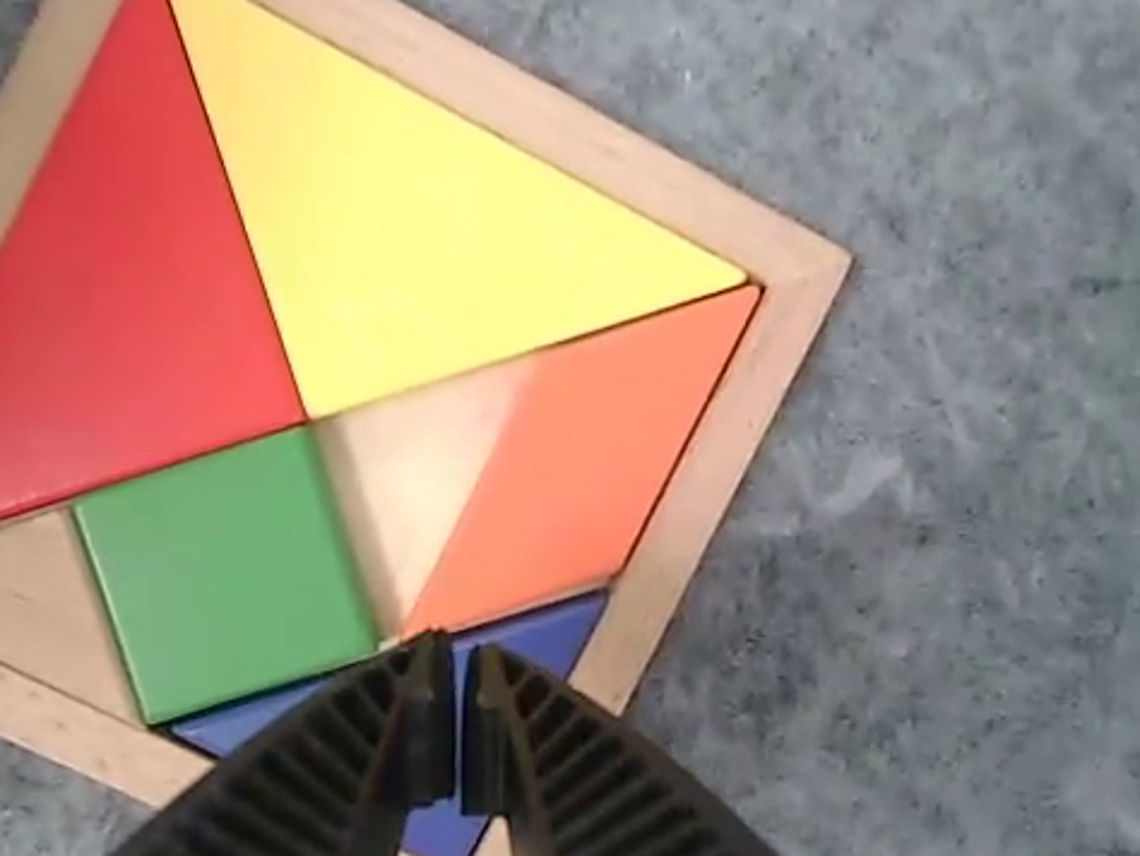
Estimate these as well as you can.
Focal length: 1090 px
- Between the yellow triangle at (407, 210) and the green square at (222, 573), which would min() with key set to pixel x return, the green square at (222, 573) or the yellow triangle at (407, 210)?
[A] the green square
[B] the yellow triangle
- A
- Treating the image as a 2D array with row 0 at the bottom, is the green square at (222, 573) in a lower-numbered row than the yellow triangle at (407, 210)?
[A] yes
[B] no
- A
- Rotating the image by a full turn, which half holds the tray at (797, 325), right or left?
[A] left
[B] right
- B
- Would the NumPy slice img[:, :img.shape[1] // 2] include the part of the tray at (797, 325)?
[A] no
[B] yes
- A
